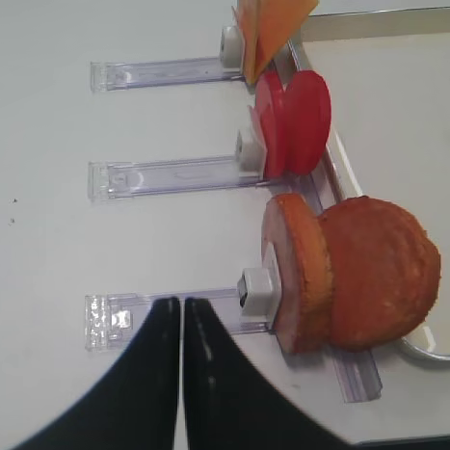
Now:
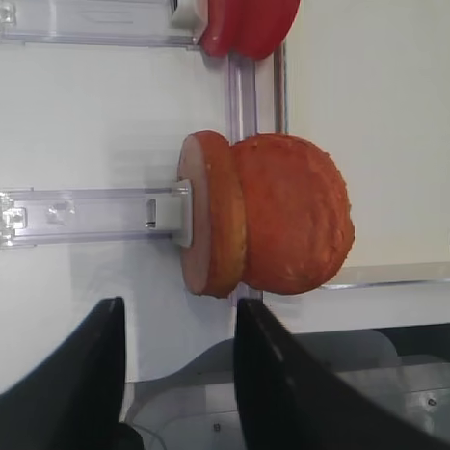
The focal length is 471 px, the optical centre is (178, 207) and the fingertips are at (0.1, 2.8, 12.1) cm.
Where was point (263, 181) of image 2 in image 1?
[340, 239]
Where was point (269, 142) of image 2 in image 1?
[336, 208]
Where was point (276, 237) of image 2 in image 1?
[364, 279]
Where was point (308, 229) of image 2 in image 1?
[391, 256]
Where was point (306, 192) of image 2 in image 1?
[379, 227]
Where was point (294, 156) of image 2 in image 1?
[360, 207]
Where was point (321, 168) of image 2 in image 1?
[384, 204]
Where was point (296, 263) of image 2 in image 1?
[391, 293]
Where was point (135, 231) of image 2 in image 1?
[230, 325]
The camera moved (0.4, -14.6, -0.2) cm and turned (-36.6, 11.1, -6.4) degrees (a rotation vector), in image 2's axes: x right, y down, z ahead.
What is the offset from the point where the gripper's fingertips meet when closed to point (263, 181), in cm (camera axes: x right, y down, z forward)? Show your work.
Same point in image 1: (340, 239)
Lens distortion: small
With the camera's turn undone = (340, 239) rotated by (36.6, -11.1, 6.4) degrees = (272, -72)
Disparity in y = -72 − 181 = -253 px
Pixels from centre = -72 − 207 = -279 px
Depth = (focal length × move down − pixels from centre × move ahead) ÷ disparity = (471 × (-14.6) − (-279) × (-0.2)) ÷ (-253) = (-6876.6 − 55.8) ÷ (-253) = -6932.4 ÷ (-253) = 27.4 cm
Right of the camera = (x − centre x) × depth ÷ focal length = (263 − 178) × 27.4 ÷ 471 = 4.9 cm
Down from the camera = (y − centre y) × depth ÷ focal length = (181 − 207) × 27.4 ÷ 471 = -1.5 cm
Offset = (right, down, depth) − fingertips = (4.9, -1.5, 27.4) − (0.1, 2.8, 12.1) = (4.8, -4.3, 15.3) cm
Between the fingers? no
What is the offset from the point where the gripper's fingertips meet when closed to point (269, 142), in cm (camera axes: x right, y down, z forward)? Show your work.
Same point in image 1: (336, 208)
Lens distortion: small
With the camera's turn undone = (336, 208) rotated by (36.6, -11.1, 6.4) degrees = (278, -114)
Disparity in y = -114 − 142 = -256 px
Pixels from centre = -114 − 207 = -321 px
Depth = (focal length × move down − pixels from centre × move ahead) ÷ disparity = (471 × (-14.6) − (-321) × (-0.2)) ÷ (-256) = (-6876.6 − 64.2) ÷ (-256) = -6940.8 ÷ (-256) = 27.1 cm
Right of the camera = (x − centre x) × depth ÷ focal length = (269 − 178) × 27.1 ÷ 471 = 5.2 cm
Down from the camera = (y − centre y) × depth ÷ focal length = (142 − 207) × 27.1 ÷ 471 = -3.7 cm
Offset = (right, down, depth) − fingertips = (5.2, -3.7, 27.1) − (0.1, 2.8, 12.1) = (5.1, -6.5, 15.0) cm
Between the fingers? no
